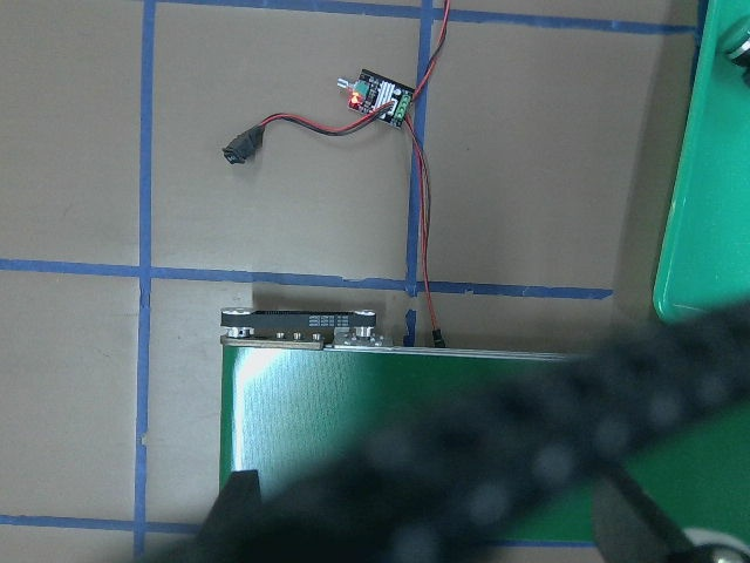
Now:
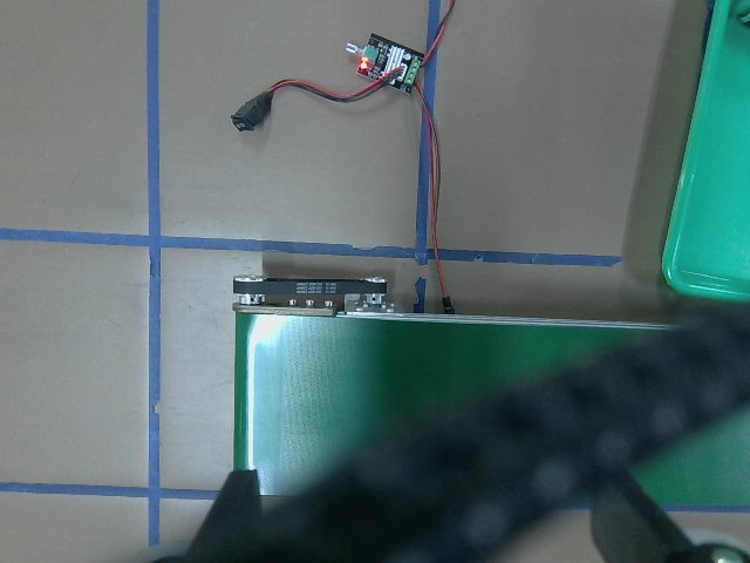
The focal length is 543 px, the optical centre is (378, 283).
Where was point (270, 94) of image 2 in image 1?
[261, 127]
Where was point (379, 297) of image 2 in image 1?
[367, 330]
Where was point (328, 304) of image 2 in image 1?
[316, 337]
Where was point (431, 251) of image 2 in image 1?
[421, 284]
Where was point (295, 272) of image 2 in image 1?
[285, 304]
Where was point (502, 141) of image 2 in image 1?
[492, 174]
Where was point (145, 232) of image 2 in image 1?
[136, 263]
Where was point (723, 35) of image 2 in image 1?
[711, 72]
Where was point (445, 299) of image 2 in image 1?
[436, 332]
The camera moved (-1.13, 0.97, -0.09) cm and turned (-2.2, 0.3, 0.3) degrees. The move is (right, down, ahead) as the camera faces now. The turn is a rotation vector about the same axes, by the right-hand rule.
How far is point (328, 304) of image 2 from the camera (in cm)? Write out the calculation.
Match in image 1: (316, 337)
Lens distortion: small
Corrected for the turn = (316, 337) rotated by (2.2, -0.3, -0.3) degrees = (314, 316)
Parallax in x = 314 - 328 = -14 px
Pixels from centre = 314 - 378 = -64 px
Depth = (focal length * move right - pixels from centre * move ahead) / parallax = (543 * (-1.13) - (-64) * (-0.09)) / (-14) = (-613.59 - 5.76) / (-14) = -619.35 / (-14) = 44.2 cm
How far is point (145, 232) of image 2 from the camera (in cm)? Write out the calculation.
Match in image 1: (136, 263)
Lens distortion: small
Corrected for the turn = (136, 263) rotated by (2.2, -0.3, -0.3) degrees = (132, 243)
Parallax in x = 132 - 145 = -13 px
Pixels from centre = 132 - 378 = -246 px
Depth = (focal length * move right - pixels from centre * move ahead) / parallax = (543 * (-1.13) - (-246) * (-0.09)) / (-13) = (-613.59 - 22.14) / (-13) = -635.73 / (-13) = 48.9 cm
